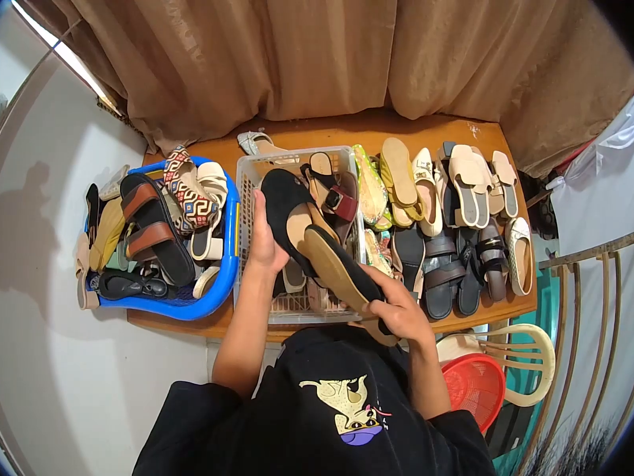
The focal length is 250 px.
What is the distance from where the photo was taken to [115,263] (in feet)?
1.569

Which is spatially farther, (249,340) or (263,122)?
(263,122)

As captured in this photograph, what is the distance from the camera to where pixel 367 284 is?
352 mm

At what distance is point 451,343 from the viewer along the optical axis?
2.986 ft

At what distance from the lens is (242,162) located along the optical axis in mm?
628

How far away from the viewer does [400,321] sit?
0.307 meters

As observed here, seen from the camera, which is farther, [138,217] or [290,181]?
[138,217]

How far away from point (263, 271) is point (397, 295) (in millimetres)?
210

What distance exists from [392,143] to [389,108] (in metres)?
0.240

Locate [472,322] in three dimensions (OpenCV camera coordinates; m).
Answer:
(0.498, 0.264, 0.627)

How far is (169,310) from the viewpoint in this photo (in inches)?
19.29

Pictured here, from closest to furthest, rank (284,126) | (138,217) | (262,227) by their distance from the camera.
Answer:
(262,227), (138,217), (284,126)

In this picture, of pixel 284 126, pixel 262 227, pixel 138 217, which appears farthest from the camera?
pixel 284 126

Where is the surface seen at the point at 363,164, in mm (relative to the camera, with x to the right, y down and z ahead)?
(125, -196, 624)

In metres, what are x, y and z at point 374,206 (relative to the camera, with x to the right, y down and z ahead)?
(0.145, -0.079, 0.603)

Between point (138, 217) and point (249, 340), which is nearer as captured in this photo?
point (249, 340)

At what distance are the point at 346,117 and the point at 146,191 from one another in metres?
0.683

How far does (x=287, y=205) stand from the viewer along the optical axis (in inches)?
14.79

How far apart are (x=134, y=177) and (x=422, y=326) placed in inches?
24.39

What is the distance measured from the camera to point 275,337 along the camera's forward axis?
0.662 m

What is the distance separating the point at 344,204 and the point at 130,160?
0.853m

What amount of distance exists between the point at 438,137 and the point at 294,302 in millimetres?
751

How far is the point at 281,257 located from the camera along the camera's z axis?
41.3 centimetres
